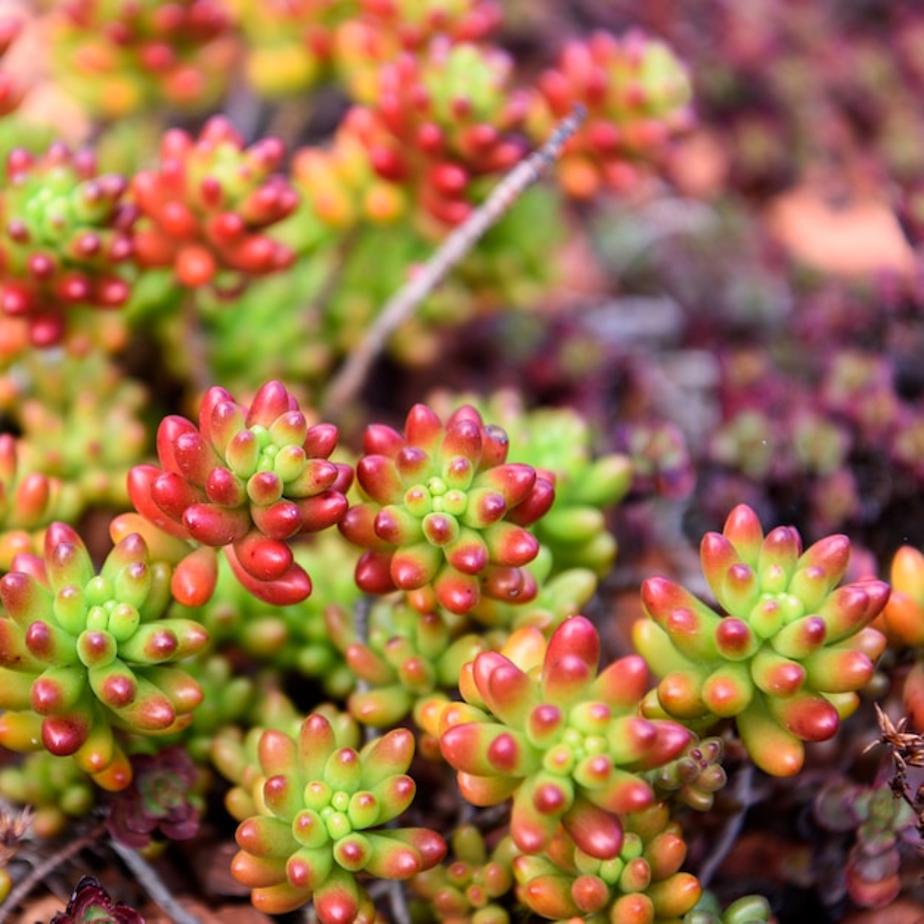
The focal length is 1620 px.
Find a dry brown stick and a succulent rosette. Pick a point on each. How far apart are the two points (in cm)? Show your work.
Dry brown stick: at (445, 266), depth ≈ 27.1 cm
Succulent rosette: at (765, 641), depth ≈ 21.6 cm
Difference across the image ≈ 7.1 cm
Depth difference = 27.1 − 21.6 = 5.5 cm
Distance = √(difference across the image² + depth difference²) = √(7.1² + 5.5²) = 9.0 cm
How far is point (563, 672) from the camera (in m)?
0.202
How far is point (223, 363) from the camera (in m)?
0.305
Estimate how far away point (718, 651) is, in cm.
21.5
